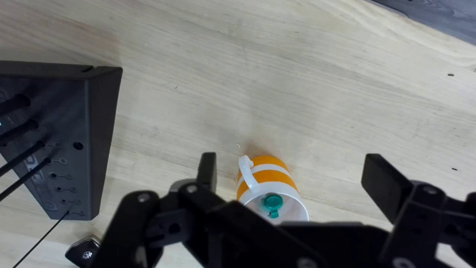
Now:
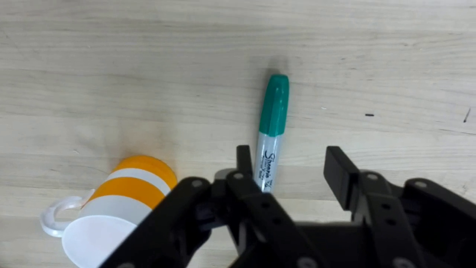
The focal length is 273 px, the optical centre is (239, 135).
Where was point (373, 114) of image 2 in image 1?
[457, 169]
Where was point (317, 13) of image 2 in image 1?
[452, 96]
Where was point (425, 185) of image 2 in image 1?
on the gripper
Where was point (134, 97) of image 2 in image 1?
[307, 116]
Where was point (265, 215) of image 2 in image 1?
on the gripper
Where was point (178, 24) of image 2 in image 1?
[365, 77]
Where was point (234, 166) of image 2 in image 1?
[348, 185]
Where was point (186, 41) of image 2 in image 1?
[364, 89]
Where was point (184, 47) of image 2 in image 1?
[361, 92]
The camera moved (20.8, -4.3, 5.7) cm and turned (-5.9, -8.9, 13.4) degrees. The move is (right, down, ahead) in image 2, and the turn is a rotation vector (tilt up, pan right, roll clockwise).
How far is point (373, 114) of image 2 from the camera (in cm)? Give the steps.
In image 1: (457, 169)
Lens distortion: small
Corrected for the turn = (457, 169) rotated by (5.9, 8.9, -13.4) degrees = (536, 79)
Shift in x = 536 - 373 = 163 px
Pixels from centre = 536 - 239 = 297 px
Depth = (focal length · move right - pixels from centre · move ahead) / shift = (273 · 20.8 - 297 · 5.7) / 163 = (5678.4 - 1692.9) / 163 = 3985.5 / 163 = 24.5 cm
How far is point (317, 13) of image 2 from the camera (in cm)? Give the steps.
In image 1: (452, 96)
Lens distortion: small
Corrected for the turn = (452, 96) rotated by (5.9, 8.9, -13.4) degrees = (517, -5)
Shift in x = 517 - 317 = 200 px
Pixels from centre = 517 - 239 = 278 px
Depth = (focal length · move right - pixels from centre · move ahead) / shift = (273 · 20.8 - 278 · 5.7) / 200 = (5678.4 - 1584.6) / 200 = 4093.8 / 200 = 20.5 cm
